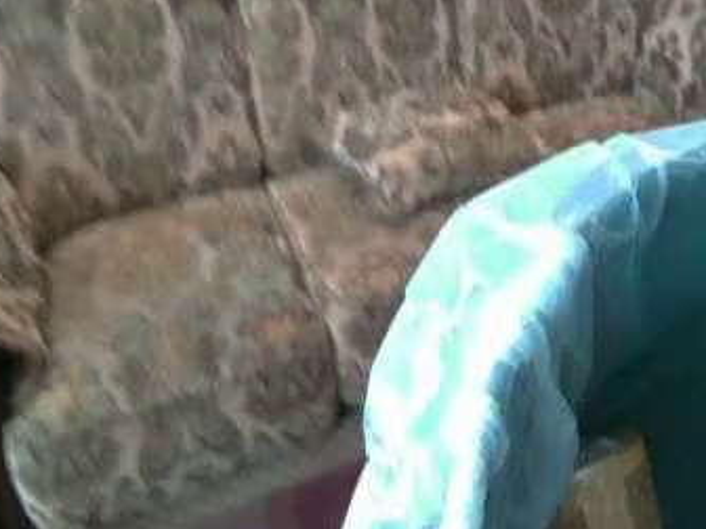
Which one's further back, the surface at (53, 389) or the surface at (339, 181)?
the surface at (339, 181)

